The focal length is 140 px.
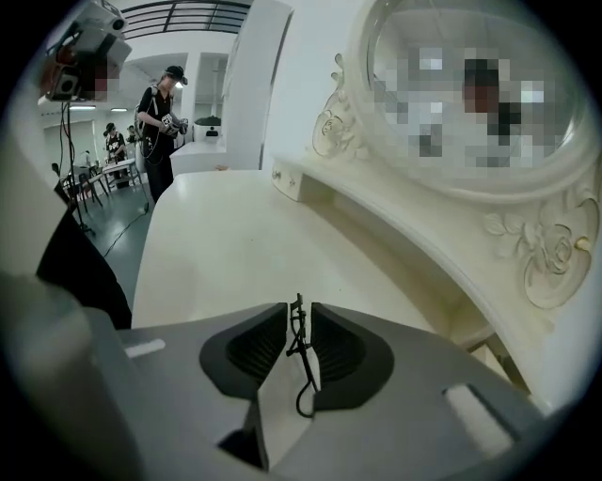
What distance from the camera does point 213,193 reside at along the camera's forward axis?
0.312 metres

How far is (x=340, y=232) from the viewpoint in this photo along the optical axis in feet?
0.923

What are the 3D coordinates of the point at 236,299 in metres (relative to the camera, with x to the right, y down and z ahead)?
(-0.070, 0.066, 0.137)

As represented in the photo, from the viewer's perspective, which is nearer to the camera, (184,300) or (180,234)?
(184,300)

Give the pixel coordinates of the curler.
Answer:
[301,352]

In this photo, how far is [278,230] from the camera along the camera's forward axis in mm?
247

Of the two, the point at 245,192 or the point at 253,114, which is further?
the point at 253,114

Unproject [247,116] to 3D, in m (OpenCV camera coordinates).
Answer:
(-0.349, -0.783, 0.713)

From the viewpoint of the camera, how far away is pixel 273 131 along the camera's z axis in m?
0.734

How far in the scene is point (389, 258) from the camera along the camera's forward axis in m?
0.245

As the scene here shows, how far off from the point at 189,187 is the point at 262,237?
0.298 metres

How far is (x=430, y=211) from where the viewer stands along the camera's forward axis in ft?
0.618

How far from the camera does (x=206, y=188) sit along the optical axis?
0.327 m

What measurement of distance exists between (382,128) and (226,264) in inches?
14.61

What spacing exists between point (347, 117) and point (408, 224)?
12.03 inches

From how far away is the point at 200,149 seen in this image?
0.783 meters

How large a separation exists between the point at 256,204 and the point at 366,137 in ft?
0.934
